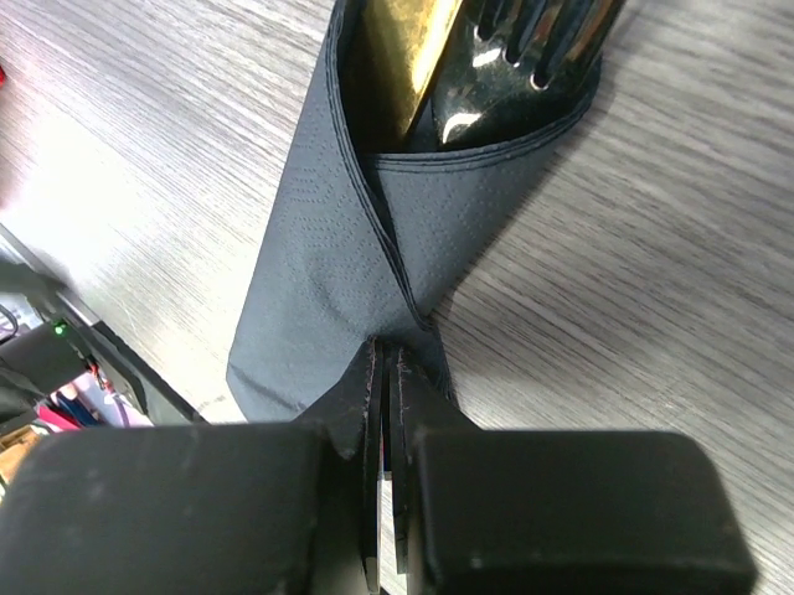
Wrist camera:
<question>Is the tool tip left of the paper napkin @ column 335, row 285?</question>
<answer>nope</answer>
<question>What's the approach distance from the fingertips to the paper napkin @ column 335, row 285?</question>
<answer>roughly 0.009 m</answer>
